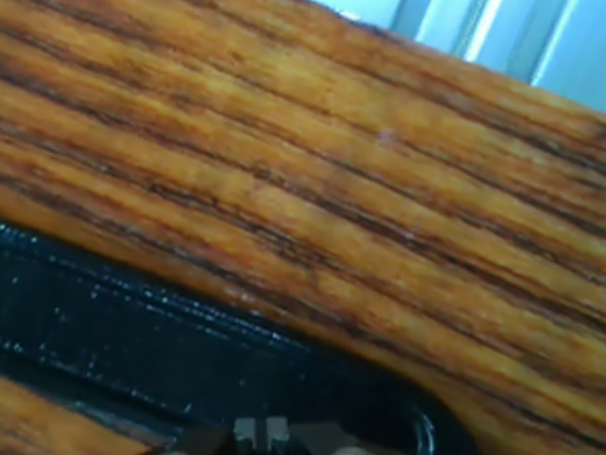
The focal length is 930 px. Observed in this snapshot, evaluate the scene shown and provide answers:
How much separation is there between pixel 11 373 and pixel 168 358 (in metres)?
0.05

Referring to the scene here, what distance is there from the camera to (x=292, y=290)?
300mm

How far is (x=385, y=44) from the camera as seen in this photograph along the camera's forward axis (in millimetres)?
290

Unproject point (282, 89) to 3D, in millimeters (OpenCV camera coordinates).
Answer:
(-7, -43, 293)

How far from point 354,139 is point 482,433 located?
10.1cm

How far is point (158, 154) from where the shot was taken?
0.974 ft

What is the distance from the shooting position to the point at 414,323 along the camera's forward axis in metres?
0.30

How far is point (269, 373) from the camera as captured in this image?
0.953ft

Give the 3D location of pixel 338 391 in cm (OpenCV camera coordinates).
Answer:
(1.1, 5.0, 29.0)

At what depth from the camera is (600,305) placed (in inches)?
11.60

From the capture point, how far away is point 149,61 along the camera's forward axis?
294 millimetres

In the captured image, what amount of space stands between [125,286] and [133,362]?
2.4 cm

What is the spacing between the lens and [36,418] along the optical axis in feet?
1.01

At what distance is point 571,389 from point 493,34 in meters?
0.11

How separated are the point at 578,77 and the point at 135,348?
161 millimetres

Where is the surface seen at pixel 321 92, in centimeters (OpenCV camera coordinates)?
(0.6, -4.3, 29.2)

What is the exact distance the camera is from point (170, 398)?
0.960 feet

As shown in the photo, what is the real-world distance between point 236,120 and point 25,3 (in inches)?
3.05
